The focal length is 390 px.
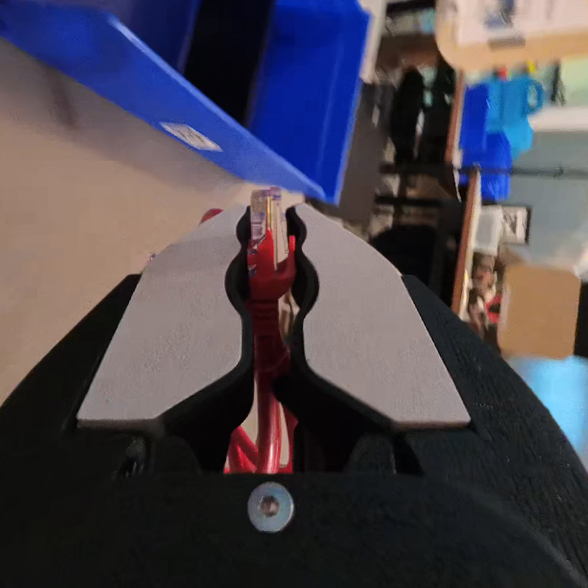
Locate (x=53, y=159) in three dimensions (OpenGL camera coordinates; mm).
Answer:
(-150, 85, -226)

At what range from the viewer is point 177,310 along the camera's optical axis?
85 mm

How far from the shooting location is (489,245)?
1887 mm

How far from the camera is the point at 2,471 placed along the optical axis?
0.196 feet

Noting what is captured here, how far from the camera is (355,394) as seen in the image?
7.2 centimetres

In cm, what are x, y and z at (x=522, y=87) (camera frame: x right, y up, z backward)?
(112.0, 102.8, -185.6)

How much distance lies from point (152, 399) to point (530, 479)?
2.33 inches

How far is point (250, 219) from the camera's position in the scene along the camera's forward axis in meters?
0.118

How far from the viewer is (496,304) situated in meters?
1.931

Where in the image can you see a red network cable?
[265, 318]

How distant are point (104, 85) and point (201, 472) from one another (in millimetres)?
242

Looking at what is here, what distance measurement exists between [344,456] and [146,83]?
0.202 meters

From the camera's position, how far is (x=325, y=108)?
15.23 inches

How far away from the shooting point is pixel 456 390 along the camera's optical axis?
0.074 meters
